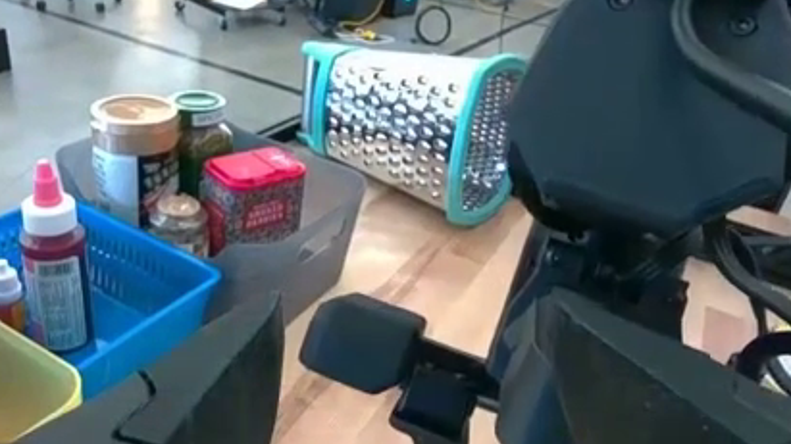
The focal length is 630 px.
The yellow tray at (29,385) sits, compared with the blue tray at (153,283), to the left in the photo.
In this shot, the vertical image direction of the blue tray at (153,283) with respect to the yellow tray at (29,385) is up.
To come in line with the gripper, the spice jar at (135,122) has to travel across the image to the right.
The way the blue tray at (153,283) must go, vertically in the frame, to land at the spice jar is up.
